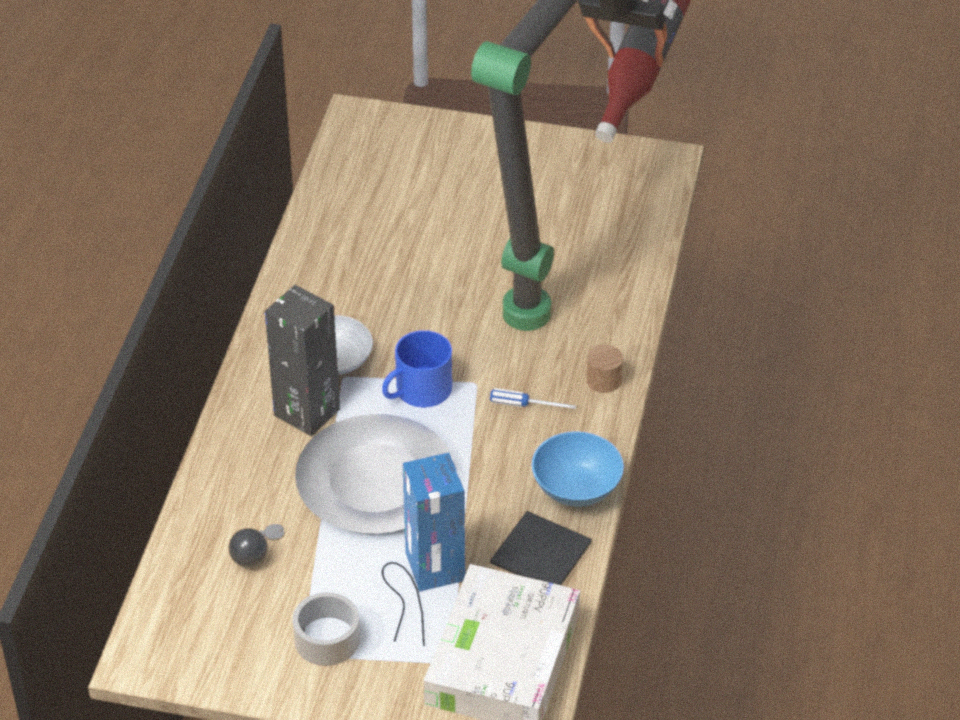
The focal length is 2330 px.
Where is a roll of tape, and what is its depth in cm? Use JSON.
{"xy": [322, 610], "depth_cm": 324.1}
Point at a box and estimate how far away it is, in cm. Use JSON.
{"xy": [502, 647], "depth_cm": 314.9}
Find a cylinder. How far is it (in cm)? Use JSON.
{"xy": [604, 368], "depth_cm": 352.9}
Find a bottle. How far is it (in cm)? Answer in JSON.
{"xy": [637, 66], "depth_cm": 371.6}
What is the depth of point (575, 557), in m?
3.322
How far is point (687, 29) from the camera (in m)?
5.452
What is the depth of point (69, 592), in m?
3.321
